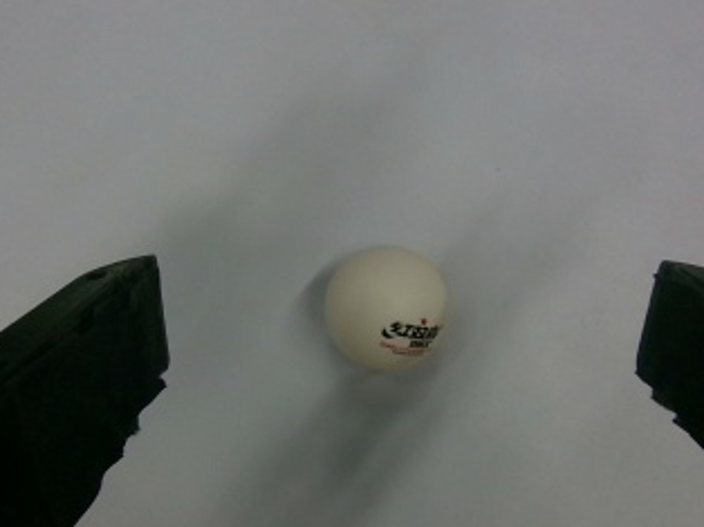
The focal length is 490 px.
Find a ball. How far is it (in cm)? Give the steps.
Position in the image: (386, 308)
Opposite edges: (323, 308), (447, 308)
Apparent span = 447 - 323 = 124 px
True span ≈ 3.8 cm
Distance = focal length · true span / apparent span = 490 · 3.8 / 124 = 15.0 cm
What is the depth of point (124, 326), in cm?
7.5
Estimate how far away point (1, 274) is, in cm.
19.0
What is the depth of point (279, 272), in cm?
18.5
